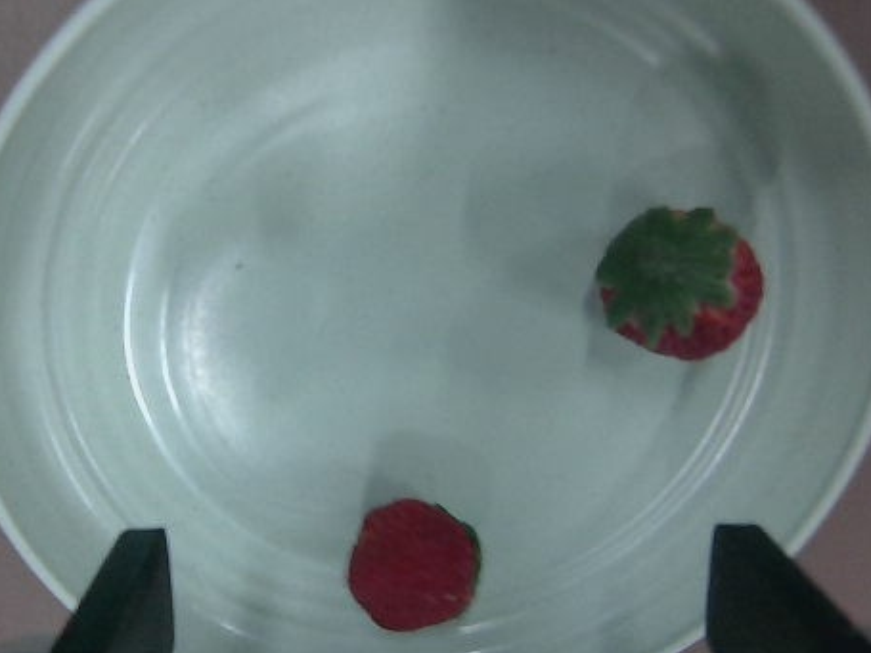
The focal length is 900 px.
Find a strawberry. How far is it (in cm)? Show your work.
Position in the image: (678, 276)
Endpoints: (620, 234), (739, 334)
Size in pixels = sqrt((739 - 620)**2 + (334 - 234)**2) = 155 px
Physical size ~ 3.1 cm
Depth = focal length * physical size / size in pixels = 900 * 3.1 / 155 = 18.0 cm
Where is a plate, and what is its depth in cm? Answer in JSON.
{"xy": [295, 203], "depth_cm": 18.8}
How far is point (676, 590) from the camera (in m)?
0.227
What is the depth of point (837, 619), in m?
0.112
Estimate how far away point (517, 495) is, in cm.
22.4
